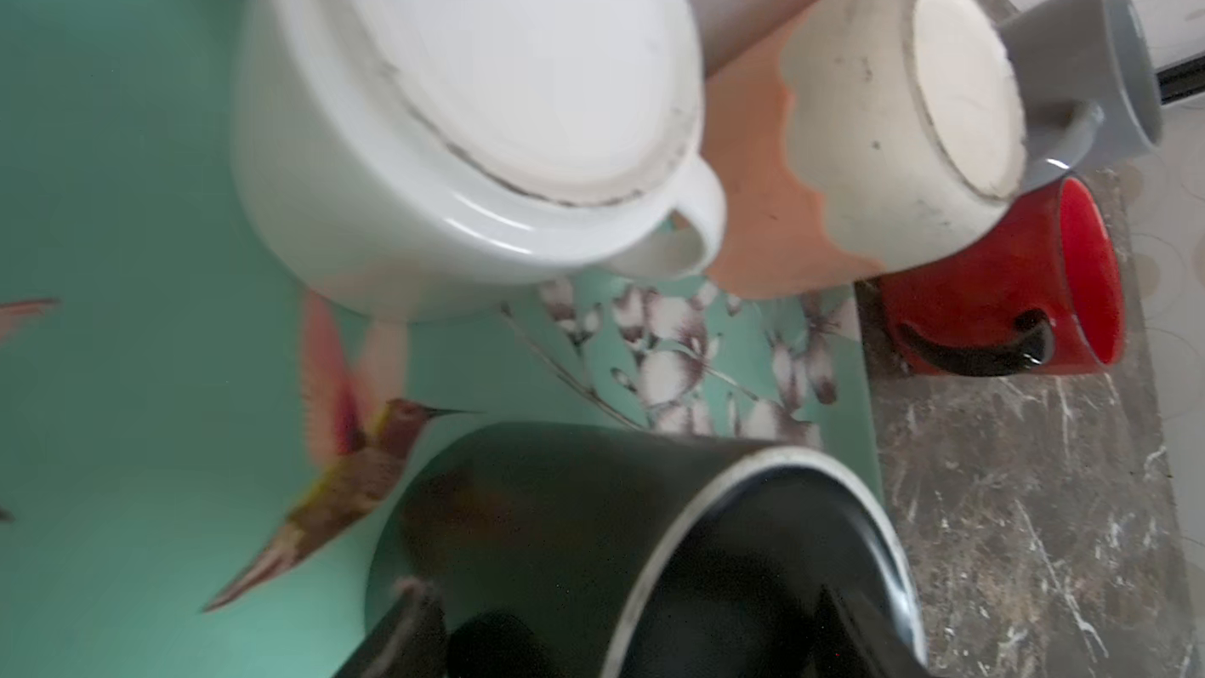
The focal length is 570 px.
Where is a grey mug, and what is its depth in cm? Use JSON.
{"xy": [1076, 45], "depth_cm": 24.5}
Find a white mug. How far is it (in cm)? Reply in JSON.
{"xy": [469, 91], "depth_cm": 8.6}
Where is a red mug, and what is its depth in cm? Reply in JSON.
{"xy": [1020, 304], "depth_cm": 25.3}
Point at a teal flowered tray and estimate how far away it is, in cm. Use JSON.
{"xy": [33, 672], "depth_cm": 10.6}
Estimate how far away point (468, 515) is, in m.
0.12
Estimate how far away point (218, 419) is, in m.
0.13
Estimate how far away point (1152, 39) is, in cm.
64.1
